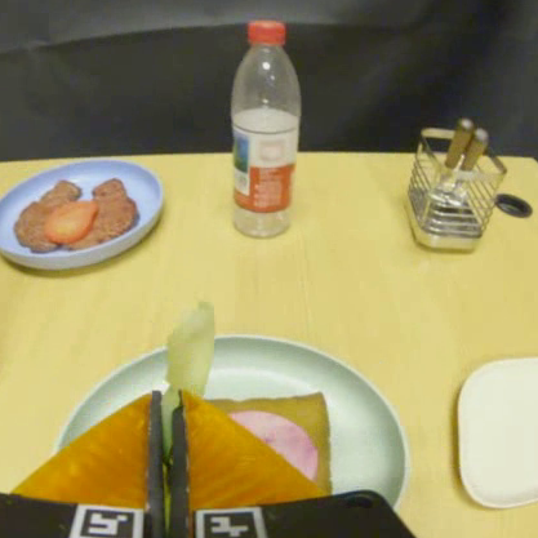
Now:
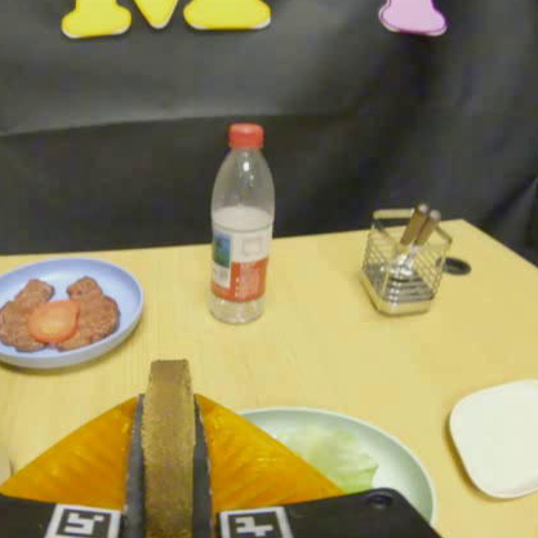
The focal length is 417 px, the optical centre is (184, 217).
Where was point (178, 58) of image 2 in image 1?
out of view
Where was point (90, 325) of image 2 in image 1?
[105, 227]
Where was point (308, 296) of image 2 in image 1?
[340, 215]
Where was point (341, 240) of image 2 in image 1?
[391, 161]
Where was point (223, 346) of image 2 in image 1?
[236, 259]
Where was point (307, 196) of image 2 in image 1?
[366, 111]
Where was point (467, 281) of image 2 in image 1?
[523, 226]
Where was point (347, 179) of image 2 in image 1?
[411, 97]
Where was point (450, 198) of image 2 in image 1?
[524, 134]
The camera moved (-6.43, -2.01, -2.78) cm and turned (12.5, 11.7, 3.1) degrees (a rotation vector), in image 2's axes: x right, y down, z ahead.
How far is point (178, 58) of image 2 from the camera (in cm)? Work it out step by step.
In image 1: out of view, so can't triangulate
Depth by eye ≈ 64.9 cm
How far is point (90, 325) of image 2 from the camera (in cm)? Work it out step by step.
In image 1: (105, 227)
Lens distortion: too large to triangulate
Depth by eye ≈ 41.2 cm
